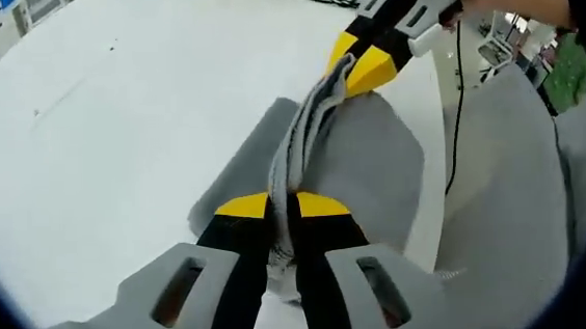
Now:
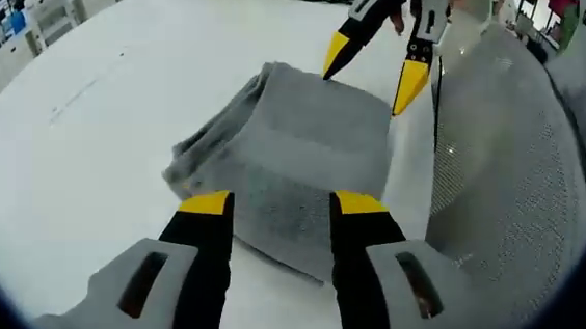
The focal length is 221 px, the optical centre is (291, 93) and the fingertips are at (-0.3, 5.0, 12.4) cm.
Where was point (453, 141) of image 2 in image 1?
[461, 168]
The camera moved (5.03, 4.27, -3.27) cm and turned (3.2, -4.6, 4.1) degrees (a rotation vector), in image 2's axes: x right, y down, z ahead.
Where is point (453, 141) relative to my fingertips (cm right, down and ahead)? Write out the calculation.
Match in image 1: (461, 168)
Lens distortion: too large to triangulate
Depth by eye ≈ 24.1 cm
Right of the camera ≈ 22.7 cm
Down from the camera ≈ 6.7 cm
Offset = (right, down, depth) - fingertips = (22.7, 6.7, 24.1) - (-0.3, 5.0, 12.4) = (23.0, 1.7, 11.7) cm
Between the fingers? no
